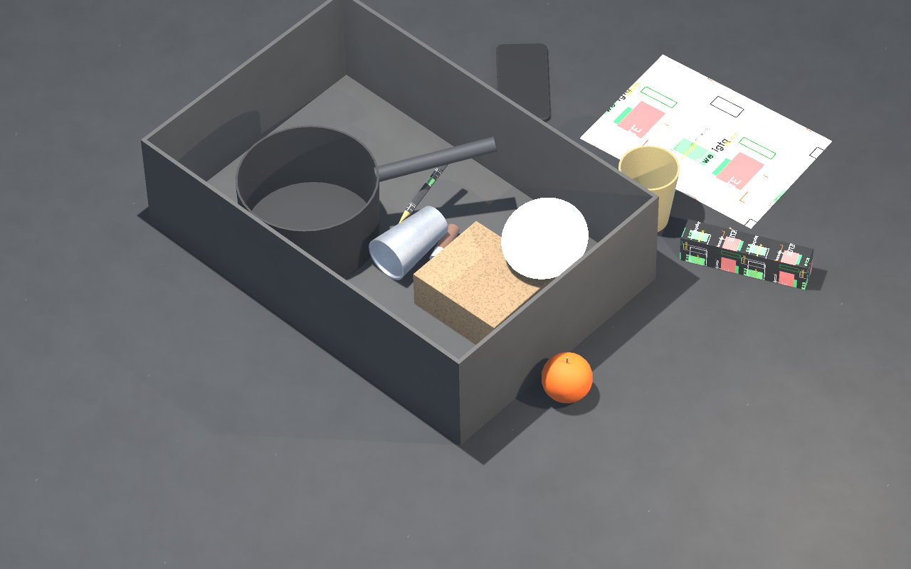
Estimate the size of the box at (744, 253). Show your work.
True span ≈ 18.7 cm
Opposite edges: (680, 238), (811, 269)
Apparent span = √((811 - 680)² + (269 - 238)²) = 135 px
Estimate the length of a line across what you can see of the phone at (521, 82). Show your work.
True span ≈ 7.4 cm
Opposite edges: (497, 83), (548, 81)
Apparent span = √((548 - 497)² + (83 - 81)²) = 51 px
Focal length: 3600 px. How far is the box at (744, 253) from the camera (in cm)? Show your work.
Distance = focal length · true span / apparent span = 3600 · 18.7 / 135 = 498.7 cm
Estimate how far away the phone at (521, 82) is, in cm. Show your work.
Distance = focal length · true span / apparent span = 3600 · 7.4 / 51 = 522.4 cm
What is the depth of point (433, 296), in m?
4.951
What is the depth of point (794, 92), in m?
5.261
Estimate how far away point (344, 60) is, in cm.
526.7
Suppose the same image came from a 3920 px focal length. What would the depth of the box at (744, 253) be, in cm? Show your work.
Distance = focal length · true span / apparent span = 3920 · 18.7 / 135 = 543.0 cm
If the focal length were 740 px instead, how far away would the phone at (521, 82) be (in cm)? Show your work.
Distance = focal length · true span / apparent span = 740 · 7.4 / 51 = 107.4 cm
